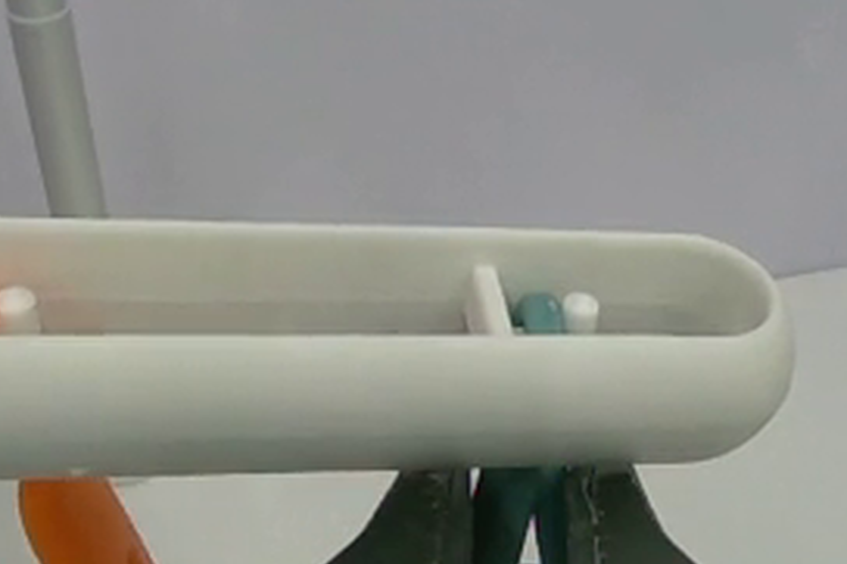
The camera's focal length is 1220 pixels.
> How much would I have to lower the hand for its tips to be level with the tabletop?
Roughly 0.365 m
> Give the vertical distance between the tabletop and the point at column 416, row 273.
Roughly 0.401 m
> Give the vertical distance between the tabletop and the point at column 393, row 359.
Roughly 0.405 m
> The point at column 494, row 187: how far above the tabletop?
Roughly 0.100 m
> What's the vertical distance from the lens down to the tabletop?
Roughly 0.476 m
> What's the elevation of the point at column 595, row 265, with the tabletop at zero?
Roughly 0.401 m
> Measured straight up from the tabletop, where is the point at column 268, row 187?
Roughly 0.120 m
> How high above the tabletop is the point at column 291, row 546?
Roughly 0.000 m
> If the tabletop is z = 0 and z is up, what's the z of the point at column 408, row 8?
Roughly 0.211 m
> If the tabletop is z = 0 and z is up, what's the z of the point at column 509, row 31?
Roughly 0.194 m
